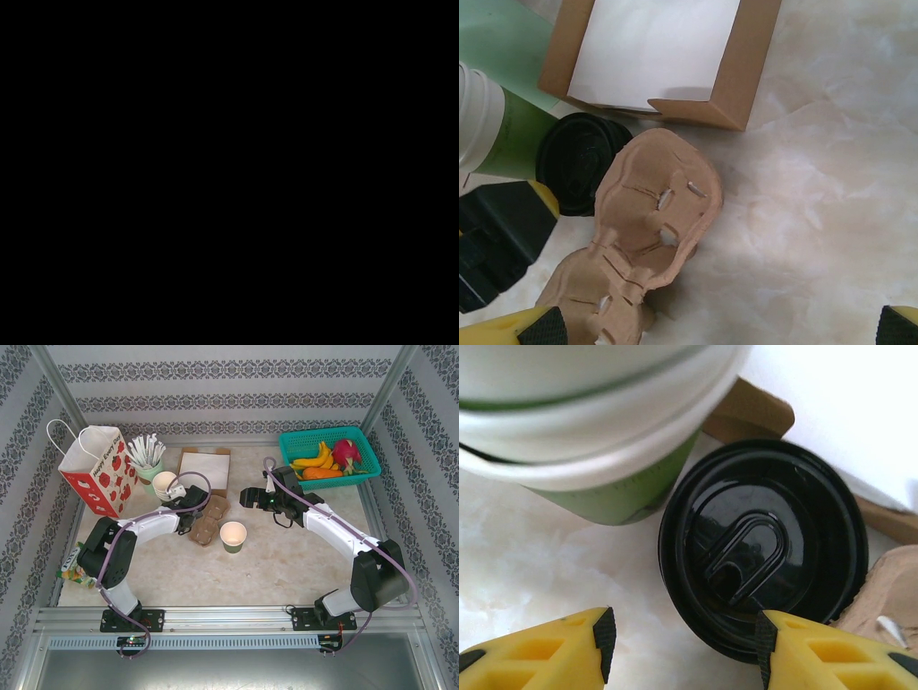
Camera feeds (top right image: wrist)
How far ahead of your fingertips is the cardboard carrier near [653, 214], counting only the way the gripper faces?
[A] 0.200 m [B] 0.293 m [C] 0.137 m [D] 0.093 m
A
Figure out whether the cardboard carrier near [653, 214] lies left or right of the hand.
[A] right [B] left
B
